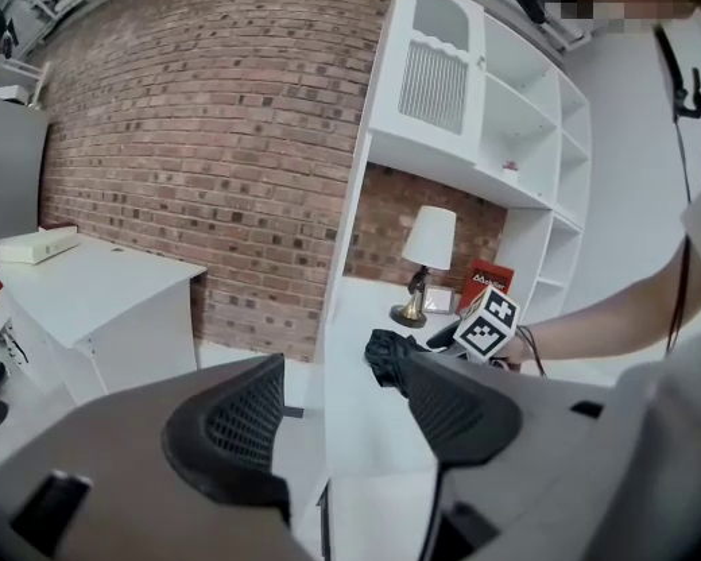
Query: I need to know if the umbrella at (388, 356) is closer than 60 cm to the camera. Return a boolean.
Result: true
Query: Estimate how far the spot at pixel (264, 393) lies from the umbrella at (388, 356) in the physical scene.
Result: ~35.1 cm
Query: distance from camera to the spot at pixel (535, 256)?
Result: ~60.2 cm
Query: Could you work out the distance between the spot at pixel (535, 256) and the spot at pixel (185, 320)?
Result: ~137.1 cm
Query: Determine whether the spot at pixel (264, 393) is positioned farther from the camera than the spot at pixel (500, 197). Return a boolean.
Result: false
